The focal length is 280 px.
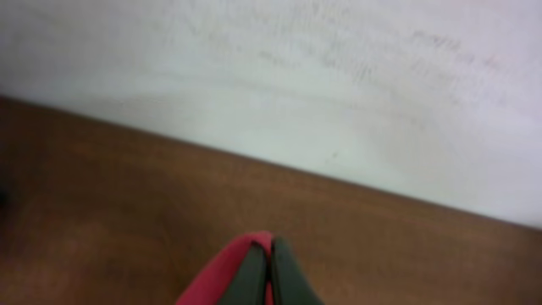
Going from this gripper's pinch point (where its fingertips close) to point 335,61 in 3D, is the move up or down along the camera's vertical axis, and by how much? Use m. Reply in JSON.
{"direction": "up", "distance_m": 0.085}

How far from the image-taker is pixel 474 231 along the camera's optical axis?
271 millimetres

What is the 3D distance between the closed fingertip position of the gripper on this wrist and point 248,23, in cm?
11.1

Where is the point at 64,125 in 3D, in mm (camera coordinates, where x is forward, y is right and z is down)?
(219, -167, -22)

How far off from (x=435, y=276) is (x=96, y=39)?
0.308 meters

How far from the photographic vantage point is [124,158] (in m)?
0.219

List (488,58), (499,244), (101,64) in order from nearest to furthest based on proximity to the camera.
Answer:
(488,58)
(101,64)
(499,244)

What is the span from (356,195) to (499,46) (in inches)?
6.18

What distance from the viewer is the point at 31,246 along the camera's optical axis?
0.568 ft

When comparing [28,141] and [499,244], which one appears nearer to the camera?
[28,141]

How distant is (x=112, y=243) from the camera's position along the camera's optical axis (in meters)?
0.186

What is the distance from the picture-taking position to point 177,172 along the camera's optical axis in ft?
0.735

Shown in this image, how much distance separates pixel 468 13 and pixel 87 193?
25.3 centimetres

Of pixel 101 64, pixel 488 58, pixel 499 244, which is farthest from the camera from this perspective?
pixel 499 244

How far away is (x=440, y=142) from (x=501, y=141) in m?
0.039

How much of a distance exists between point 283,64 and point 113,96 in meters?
0.129

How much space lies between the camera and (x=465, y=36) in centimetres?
13.3

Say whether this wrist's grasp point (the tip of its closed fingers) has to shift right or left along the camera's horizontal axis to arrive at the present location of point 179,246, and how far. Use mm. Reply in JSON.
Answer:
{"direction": "left", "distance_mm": 64}

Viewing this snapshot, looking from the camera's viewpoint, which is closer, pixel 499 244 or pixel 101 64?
pixel 101 64

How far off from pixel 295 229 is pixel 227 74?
0.131 m

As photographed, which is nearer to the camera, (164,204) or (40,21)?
(40,21)

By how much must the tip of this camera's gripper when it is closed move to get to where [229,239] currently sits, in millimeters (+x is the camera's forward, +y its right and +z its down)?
(112, -31, 31)

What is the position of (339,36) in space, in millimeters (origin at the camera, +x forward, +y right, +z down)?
(141, 35, -60)

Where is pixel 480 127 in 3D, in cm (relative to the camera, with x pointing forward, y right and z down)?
(18.4, 14.1, -1.7)

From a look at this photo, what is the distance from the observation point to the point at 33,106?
0.220m

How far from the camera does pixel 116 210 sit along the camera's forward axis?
197mm

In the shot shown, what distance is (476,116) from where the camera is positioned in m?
0.176
